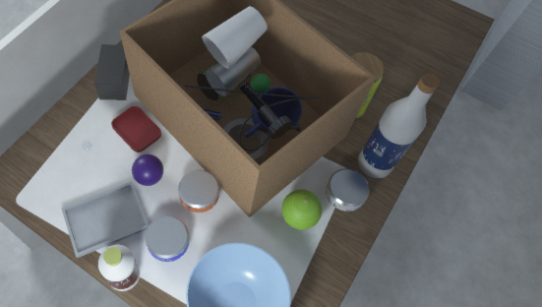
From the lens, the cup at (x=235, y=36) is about 93.5 cm away.
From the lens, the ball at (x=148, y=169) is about 94.6 cm away.
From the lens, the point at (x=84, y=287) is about 152.8 cm away.
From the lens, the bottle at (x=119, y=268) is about 80.6 cm away.
